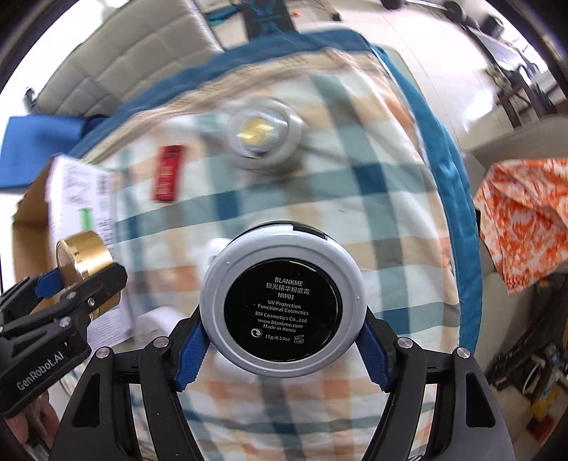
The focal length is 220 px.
I want to know how far the checked cloth at (373, 184) is from the camera.
Measured from the camera, the checked cloth at (373, 184) is 186 mm away.
Which is the more faraway one, the point at (213, 275) or the point at (370, 139)?
For the point at (213, 275) versus the point at (370, 139), the deeper object is the point at (370, 139).
The point at (312, 342) vs the point at (237, 122), which is nearer the lens?
Comparing the point at (312, 342) and the point at (237, 122), the smaller distance from the camera belongs to the point at (312, 342).
